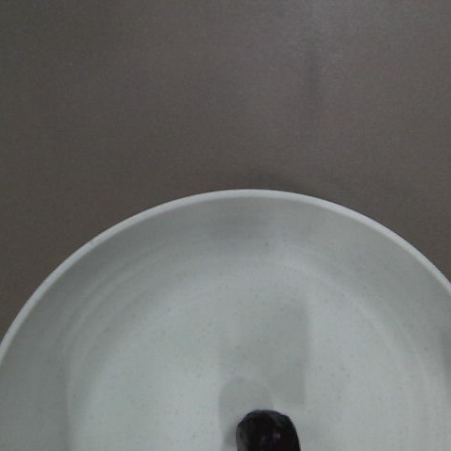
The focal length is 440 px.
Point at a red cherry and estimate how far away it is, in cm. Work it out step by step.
Location: (266, 434)
Opposite edges: (236, 431), (296, 431)
Apparent span = 296 - 236 = 60 px
Actual span ≈ 2.4 cm
Depth = focal length * actual span / apparent span = 440 * 2.4 / 60 = 17.6 cm
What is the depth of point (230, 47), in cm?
19.6
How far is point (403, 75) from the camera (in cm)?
20.0
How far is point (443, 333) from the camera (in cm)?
17.6
